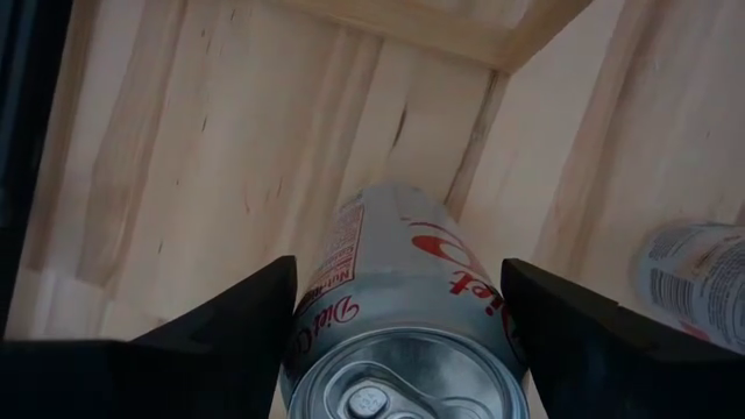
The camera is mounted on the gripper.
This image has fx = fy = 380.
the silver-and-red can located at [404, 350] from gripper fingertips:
2.9cm.
